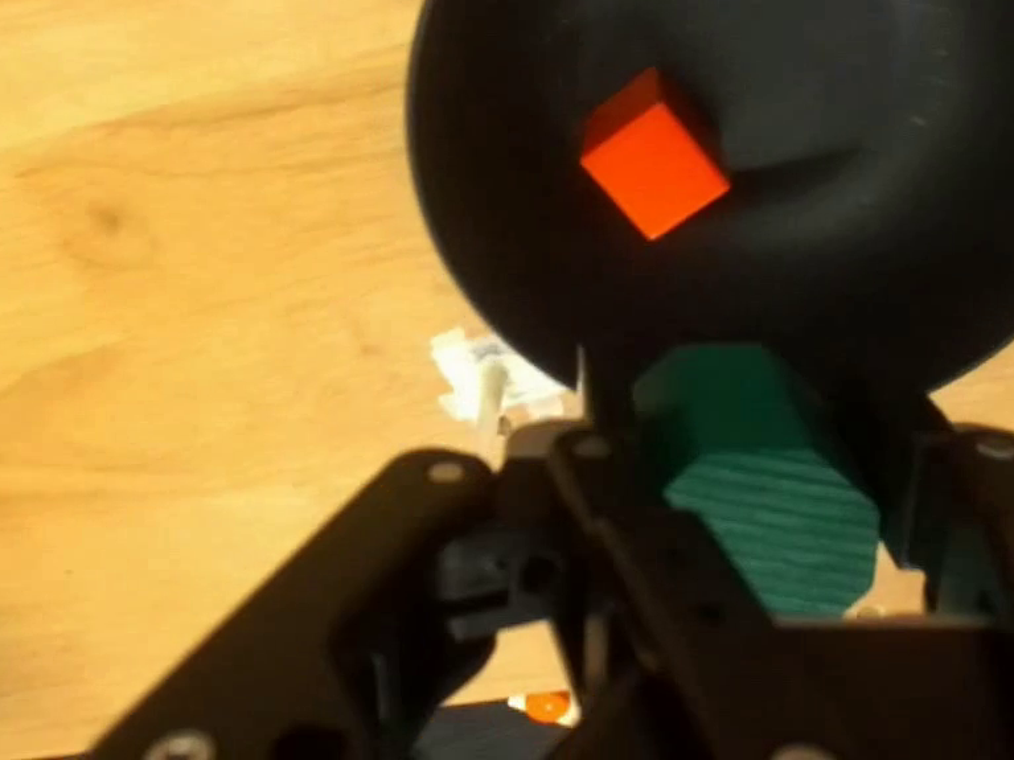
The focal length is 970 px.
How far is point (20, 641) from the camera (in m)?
0.443
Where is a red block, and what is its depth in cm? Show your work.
Position in the image: (647, 160)
Endpoints: (606, 100), (694, 213)
Apparent size = sqrt((694 - 606)^2 + (213 - 100)^2) = 143 px
True size: about 4.1 cm
Distance = focal length * true size / apparent size = 970 * 4.1 / 143 = 27.8 cm
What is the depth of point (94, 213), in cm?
32.3
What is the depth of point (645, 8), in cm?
27.3
